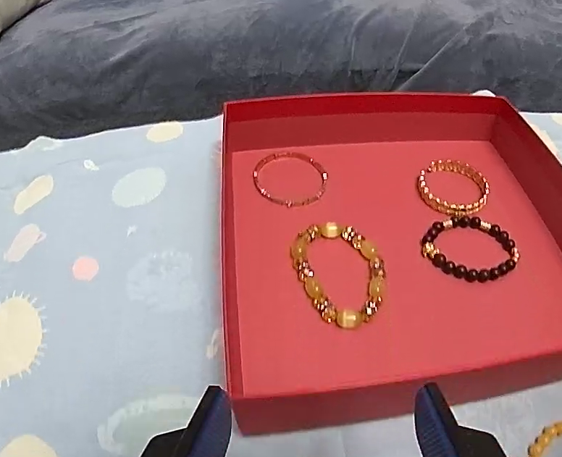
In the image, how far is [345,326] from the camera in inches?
9.66

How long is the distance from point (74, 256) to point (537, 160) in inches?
13.96

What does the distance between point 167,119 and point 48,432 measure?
70.9 cm

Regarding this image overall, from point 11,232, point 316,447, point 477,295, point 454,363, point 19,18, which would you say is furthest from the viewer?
point 19,18

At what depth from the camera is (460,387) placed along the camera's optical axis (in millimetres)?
189

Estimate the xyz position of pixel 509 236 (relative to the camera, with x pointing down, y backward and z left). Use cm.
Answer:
(0.3, -29.4, -16.5)

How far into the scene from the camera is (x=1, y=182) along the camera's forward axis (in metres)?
0.367

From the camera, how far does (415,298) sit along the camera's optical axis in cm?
26.1

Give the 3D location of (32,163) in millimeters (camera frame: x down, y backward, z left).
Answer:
(-68, -380, 240)

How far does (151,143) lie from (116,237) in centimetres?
11.7

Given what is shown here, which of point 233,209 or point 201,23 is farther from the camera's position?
point 201,23

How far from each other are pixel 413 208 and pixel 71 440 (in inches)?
10.73

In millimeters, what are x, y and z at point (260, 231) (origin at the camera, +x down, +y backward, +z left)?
(2, -305, 14)

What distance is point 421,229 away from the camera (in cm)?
30.2

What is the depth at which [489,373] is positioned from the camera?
0.181 m

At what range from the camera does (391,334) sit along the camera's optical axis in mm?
244

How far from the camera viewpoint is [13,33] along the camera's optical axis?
80.6 centimetres

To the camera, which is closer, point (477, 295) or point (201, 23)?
point (477, 295)

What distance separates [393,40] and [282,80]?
226 millimetres

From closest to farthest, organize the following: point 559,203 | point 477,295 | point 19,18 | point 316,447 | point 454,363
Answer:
point 316,447 → point 454,363 → point 477,295 → point 559,203 → point 19,18

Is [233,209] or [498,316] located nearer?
[498,316]

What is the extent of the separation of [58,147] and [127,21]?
0.537m

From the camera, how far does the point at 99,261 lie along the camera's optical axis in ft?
0.954
